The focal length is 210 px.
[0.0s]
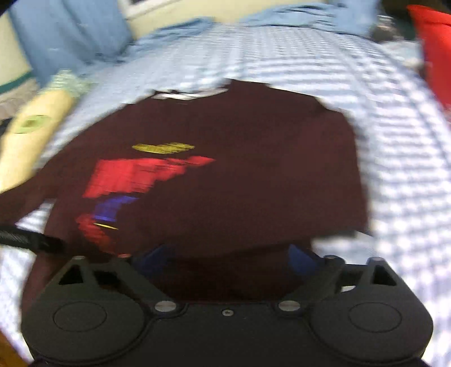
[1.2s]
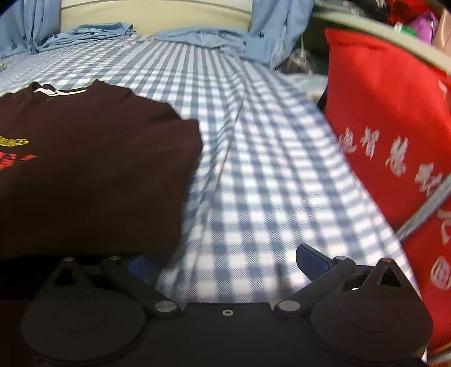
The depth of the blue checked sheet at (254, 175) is 264 mm.
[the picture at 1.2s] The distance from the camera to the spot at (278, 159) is 303 mm.
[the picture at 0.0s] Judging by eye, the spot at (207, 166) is 300 mm from the camera.
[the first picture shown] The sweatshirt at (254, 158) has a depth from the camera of 288 mm.
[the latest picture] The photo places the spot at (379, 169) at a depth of 257 mm.
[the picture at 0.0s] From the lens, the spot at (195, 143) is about 336 mm away.
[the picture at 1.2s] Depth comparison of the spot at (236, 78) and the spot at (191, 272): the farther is the spot at (236, 78).
